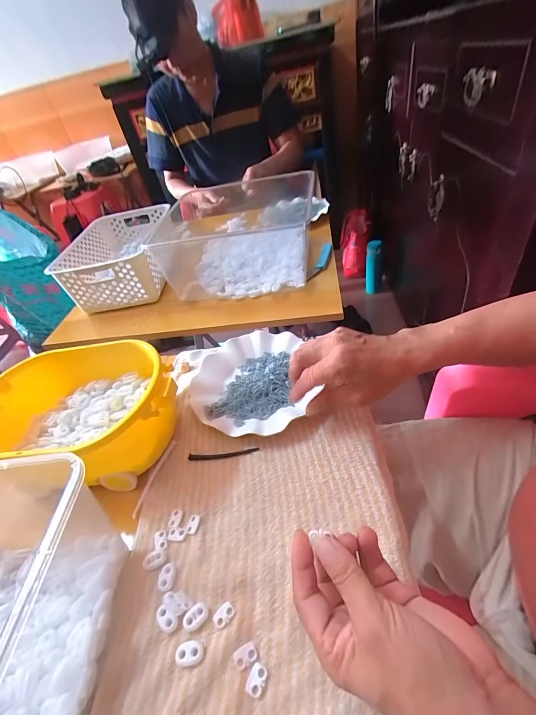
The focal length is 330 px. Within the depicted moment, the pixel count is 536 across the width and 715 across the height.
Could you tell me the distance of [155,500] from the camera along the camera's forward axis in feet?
1.231

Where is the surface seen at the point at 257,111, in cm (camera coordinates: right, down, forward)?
(-4.0, -90.2, 121.6)

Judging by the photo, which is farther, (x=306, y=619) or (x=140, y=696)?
(x=140, y=696)

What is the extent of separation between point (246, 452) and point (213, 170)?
123.0cm

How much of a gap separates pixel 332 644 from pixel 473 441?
0.937 feet

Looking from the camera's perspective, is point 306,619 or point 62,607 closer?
point 306,619

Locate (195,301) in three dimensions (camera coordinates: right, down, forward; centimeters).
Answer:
(-14.5, -11.2, 66.4)

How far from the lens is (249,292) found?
0.657 m

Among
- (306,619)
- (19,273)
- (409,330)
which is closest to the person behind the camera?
(306,619)

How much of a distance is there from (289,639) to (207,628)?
0.225 feet

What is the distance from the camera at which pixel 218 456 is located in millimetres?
398

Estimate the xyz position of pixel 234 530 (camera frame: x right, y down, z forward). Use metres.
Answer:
(-0.034, 0.174, 0.333)

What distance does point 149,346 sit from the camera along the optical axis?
40.8cm

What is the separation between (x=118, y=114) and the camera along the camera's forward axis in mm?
1474

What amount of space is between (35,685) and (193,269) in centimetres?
66.8

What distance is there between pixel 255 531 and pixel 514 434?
0.323 meters

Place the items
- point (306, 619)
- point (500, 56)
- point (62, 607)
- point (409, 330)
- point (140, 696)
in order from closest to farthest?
point (306, 619), point (140, 696), point (62, 607), point (409, 330), point (500, 56)

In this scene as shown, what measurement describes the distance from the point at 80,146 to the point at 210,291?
2269 mm

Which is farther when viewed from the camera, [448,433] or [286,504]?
[448,433]

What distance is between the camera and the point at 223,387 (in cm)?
47.7

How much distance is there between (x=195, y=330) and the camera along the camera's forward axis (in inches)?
24.28

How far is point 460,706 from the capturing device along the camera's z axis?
0.567 feet

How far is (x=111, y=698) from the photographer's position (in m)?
0.257
